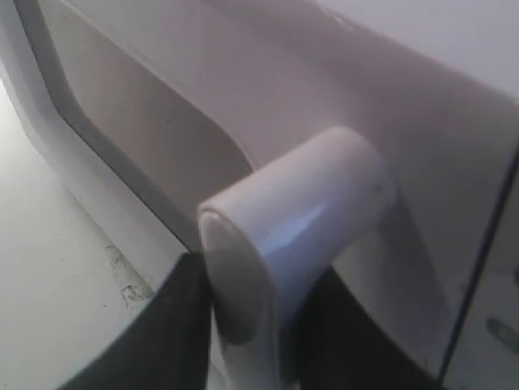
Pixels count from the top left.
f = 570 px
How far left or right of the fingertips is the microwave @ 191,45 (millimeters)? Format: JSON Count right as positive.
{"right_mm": -14}

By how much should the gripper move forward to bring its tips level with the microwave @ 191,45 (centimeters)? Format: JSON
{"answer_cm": 4.5}

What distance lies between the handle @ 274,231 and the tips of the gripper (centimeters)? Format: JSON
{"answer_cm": 3.4}

